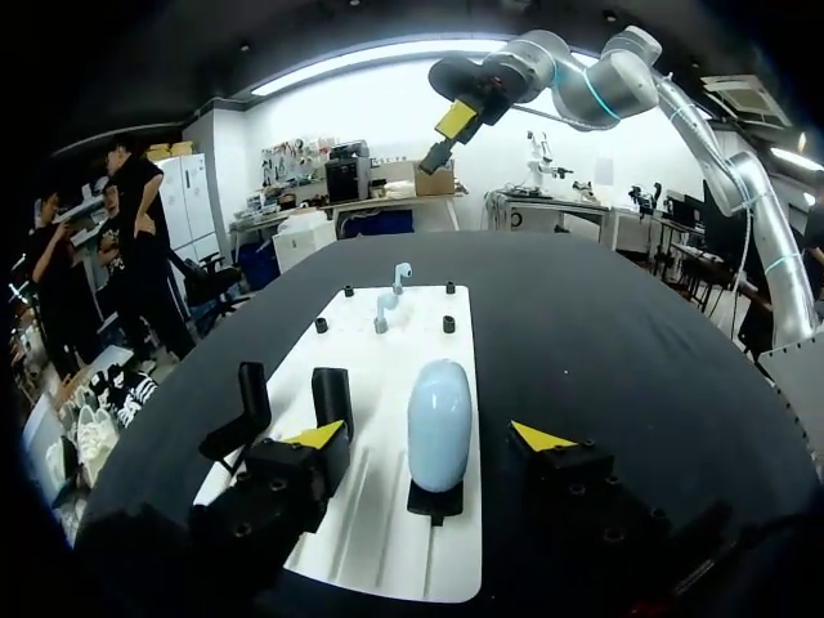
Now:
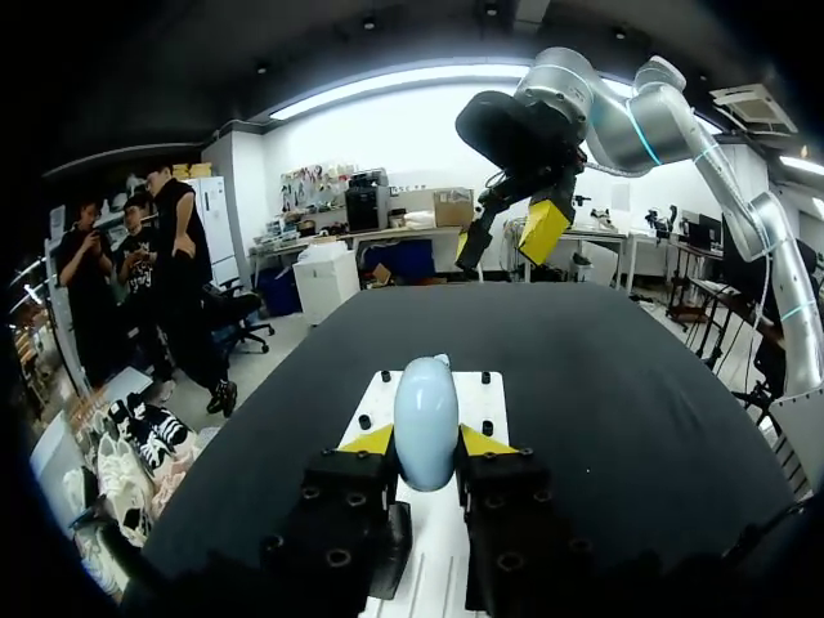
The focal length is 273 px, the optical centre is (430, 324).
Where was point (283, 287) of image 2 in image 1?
[264, 261]
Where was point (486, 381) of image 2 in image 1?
[450, 292]
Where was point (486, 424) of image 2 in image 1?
[446, 318]
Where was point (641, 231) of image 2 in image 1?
[624, 206]
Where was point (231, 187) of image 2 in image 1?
[211, 164]
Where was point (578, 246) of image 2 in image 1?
[560, 218]
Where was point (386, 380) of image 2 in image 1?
[349, 295]
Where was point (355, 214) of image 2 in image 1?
[336, 185]
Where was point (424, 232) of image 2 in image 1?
[404, 201]
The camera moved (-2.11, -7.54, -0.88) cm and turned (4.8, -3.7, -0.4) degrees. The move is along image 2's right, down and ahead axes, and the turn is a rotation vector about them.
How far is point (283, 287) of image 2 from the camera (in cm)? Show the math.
Same point in image 1: (264, 261)
Lens distortion: too large to triangulate
Depth by eye ≈ 268.4 cm
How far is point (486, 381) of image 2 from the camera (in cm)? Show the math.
Same point in image 1: (450, 292)
Lens distortion: small
Corrected for the turn = (450, 292) rotated by (-4.8, 3.7, 0.4) degrees = (468, 315)
Disparity in y = 315 - 381 = -66 px
Pixels from centre = 315 - 324 = -9 px
Depth = (focal length × move down - pixels from centre × move ahead) / disparity = (273 × (-7.54) - (-9) × (-0.88)) / (-66) = (-2058.42 - 7.92) / (-66) = -2066.34 / (-66) = 31.3 cm
